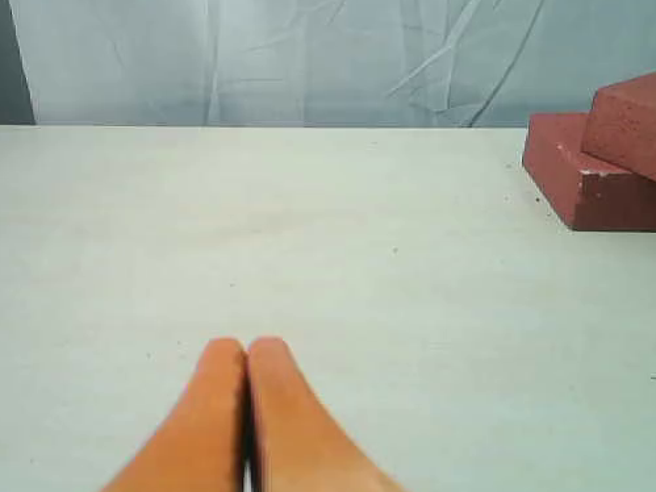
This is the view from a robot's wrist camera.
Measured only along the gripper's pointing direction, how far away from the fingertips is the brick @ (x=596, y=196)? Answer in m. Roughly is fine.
0.35m.
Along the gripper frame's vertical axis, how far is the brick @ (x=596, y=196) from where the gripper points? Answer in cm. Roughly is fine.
Down 8cm.
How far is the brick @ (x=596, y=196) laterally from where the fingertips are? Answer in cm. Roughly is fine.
Right 26cm.
